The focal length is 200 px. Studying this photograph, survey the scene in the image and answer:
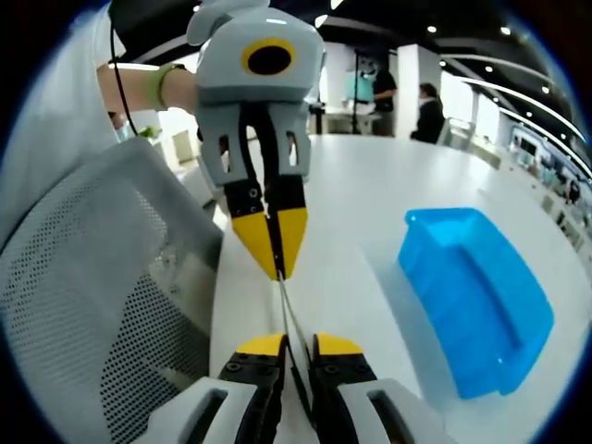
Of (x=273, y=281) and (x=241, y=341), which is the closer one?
(x=241, y=341)

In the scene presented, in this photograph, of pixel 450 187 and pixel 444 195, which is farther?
pixel 450 187

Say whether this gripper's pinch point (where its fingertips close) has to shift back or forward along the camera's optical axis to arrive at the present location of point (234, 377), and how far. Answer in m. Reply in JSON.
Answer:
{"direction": "back", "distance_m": 0.068}

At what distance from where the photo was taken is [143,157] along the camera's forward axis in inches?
5.60

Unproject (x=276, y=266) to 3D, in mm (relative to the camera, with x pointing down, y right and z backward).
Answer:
(20, -15, -132)

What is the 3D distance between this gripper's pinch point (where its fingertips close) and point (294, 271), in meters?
0.06

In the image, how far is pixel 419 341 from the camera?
11.4cm

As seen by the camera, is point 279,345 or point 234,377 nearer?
point 234,377

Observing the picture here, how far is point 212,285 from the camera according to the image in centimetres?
18.5

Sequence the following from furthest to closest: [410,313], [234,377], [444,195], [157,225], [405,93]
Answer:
[405,93] → [444,195] → [157,225] → [410,313] → [234,377]

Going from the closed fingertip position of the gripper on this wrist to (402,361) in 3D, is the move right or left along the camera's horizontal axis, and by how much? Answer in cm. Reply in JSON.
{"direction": "right", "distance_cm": 7.1}

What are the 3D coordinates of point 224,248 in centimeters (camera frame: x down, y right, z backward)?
(1.2, -8.0, -20.2)

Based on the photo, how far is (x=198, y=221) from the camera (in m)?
0.20

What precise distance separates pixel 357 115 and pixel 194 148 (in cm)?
298.3

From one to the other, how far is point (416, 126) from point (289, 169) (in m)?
1.81

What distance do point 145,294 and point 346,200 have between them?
0.27m

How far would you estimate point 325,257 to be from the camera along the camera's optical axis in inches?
7.41

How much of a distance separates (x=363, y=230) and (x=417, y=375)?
16.3 centimetres

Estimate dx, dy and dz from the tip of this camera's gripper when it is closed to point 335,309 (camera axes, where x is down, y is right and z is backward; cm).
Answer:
(-0.5, 2.5, -2.0)

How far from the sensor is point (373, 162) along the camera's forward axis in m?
0.41

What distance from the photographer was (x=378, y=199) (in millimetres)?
273

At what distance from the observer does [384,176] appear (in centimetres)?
34.2

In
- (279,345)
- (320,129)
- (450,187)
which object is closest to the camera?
(279,345)

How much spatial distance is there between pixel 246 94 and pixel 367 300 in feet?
0.58

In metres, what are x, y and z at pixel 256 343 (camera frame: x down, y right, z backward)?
(0.054, -0.021, -0.088)

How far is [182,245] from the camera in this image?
17.6cm

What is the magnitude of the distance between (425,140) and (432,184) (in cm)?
141.9
